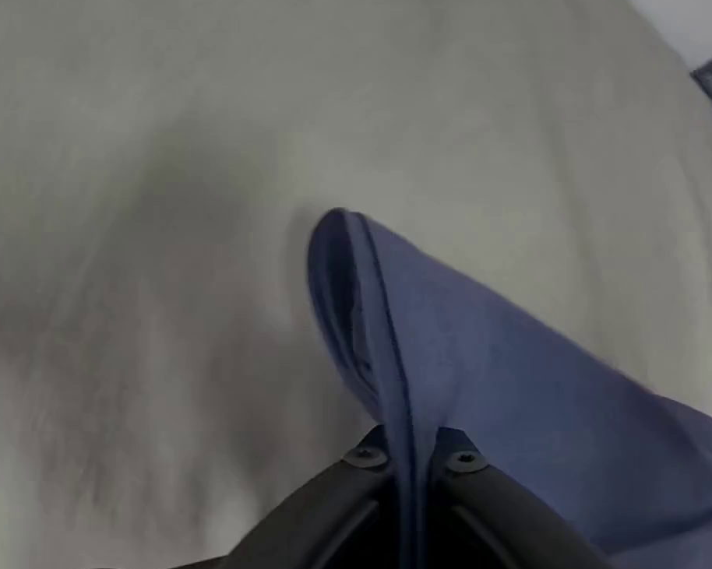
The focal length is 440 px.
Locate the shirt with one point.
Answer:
(530, 377)

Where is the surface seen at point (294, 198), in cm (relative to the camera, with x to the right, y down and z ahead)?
(-2.6, -3.5, 17.9)

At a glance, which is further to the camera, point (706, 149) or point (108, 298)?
point (706, 149)

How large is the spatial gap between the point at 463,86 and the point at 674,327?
27.6cm

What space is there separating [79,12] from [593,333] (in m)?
0.33

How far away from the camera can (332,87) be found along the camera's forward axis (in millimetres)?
203

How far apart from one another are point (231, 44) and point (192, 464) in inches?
6.84

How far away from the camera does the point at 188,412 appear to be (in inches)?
5.56

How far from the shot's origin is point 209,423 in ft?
0.47

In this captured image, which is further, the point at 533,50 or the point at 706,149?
the point at 706,149

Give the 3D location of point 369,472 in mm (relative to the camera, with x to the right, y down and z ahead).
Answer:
(2, 40, 89)

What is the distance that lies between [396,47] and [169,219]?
16.7cm

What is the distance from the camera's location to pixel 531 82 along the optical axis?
301 millimetres

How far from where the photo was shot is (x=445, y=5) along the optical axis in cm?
27.2

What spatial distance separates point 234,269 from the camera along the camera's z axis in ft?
0.53

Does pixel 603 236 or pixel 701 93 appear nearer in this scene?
pixel 603 236

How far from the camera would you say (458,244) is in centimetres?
21.6

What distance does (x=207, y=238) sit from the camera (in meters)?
0.16
